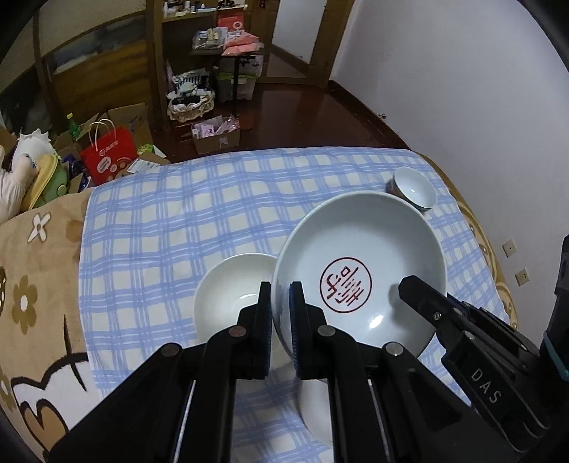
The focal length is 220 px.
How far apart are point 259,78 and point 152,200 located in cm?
178.8

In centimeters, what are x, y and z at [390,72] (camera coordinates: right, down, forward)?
(83.4, -121.3, 118.8)

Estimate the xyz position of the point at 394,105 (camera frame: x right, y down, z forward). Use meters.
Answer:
(0.857, -0.955, 1.290)

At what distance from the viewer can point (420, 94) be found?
1.052 meters

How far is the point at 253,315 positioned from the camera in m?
0.092

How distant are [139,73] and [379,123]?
171.8 cm

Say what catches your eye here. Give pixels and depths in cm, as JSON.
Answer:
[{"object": "blue checked cloth", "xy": [171, 228], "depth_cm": 32.3}, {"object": "large pale bowl", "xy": [359, 271], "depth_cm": 15.0}, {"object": "plain white bowl", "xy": [235, 289], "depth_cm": 26.6}]

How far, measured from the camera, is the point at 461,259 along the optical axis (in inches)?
14.81

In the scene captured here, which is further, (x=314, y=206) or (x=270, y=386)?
(x=314, y=206)

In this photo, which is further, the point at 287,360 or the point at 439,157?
the point at 439,157

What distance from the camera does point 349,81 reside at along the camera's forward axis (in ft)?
5.302

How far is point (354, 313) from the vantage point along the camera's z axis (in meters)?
0.148

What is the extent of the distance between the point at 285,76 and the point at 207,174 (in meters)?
1.839

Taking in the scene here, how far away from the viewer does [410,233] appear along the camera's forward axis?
0.131 m

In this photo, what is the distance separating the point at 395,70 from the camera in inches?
44.78

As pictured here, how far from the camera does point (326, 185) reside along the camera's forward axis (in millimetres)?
416

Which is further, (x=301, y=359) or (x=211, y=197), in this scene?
(x=211, y=197)

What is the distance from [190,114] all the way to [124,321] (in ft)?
3.527
